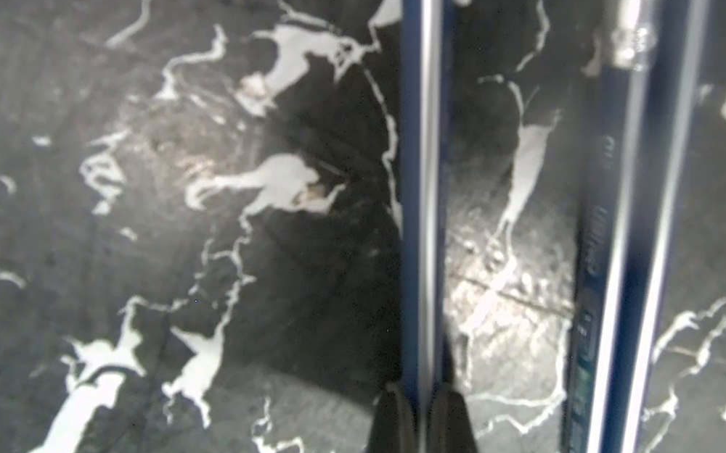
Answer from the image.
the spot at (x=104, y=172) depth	74 mm
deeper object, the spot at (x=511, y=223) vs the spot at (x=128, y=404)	The spot at (x=128, y=404)
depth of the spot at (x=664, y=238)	72 mm
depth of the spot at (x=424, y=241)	75 mm
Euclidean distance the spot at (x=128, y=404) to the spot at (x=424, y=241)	61 mm
